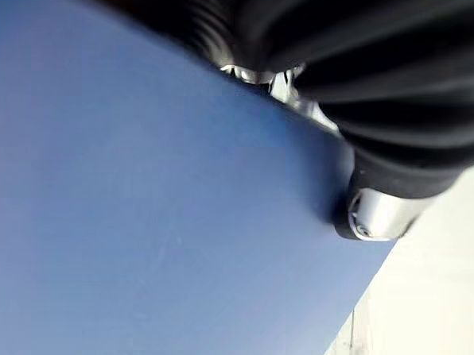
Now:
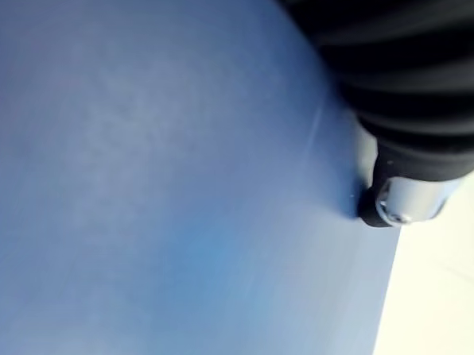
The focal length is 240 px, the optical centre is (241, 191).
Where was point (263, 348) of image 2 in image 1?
out of view
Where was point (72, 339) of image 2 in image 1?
out of view
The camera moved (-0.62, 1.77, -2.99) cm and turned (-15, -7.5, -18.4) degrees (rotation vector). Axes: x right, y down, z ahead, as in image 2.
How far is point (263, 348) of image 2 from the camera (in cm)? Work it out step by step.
In image 1: out of view, so can't triangulate
Depth ≈ 11.6 cm
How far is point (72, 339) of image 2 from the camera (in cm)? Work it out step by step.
In image 1: out of view, so can't triangulate
Depth ≈ 4.5 cm
